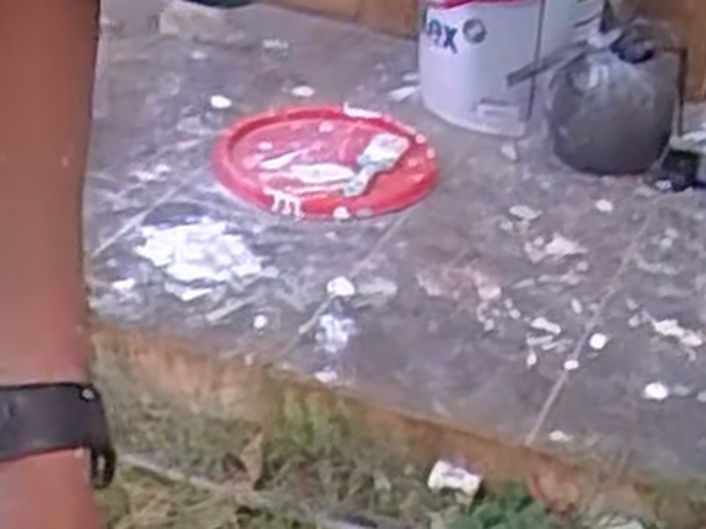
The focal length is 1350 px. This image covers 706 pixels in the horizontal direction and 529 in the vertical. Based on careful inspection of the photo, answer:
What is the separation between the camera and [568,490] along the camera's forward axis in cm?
136.0

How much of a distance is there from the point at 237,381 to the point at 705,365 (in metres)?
0.52

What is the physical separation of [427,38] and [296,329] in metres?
0.60

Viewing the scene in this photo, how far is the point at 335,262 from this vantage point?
5.411 feet

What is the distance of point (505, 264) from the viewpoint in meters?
1.66

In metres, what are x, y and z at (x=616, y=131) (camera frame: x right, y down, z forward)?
(0.350, -0.177, 1.764)

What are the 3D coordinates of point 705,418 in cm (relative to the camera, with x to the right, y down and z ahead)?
(37.4, 16.4, 140.4)

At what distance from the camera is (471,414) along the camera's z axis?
1.44 meters

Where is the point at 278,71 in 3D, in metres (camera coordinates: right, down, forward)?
(-0.114, -0.301, 2.121)

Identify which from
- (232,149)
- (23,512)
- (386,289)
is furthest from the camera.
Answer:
(232,149)

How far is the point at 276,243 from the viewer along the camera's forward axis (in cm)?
168.8

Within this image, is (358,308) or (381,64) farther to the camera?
(381,64)

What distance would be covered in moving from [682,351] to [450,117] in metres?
0.58

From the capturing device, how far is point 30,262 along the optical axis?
0.43 m

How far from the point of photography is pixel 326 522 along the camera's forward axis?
134.7cm

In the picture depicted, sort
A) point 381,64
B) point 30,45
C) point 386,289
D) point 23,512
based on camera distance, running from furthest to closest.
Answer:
point 381,64, point 386,289, point 30,45, point 23,512

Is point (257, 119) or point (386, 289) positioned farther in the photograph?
point (257, 119)

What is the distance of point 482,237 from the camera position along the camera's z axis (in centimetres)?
172.4

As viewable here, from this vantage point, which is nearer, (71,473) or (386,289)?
(71,473)

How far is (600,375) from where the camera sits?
4.876 feet

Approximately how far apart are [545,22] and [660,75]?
0.18 metres

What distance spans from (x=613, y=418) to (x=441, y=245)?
1.317 ft

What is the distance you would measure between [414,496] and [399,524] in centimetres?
4.4
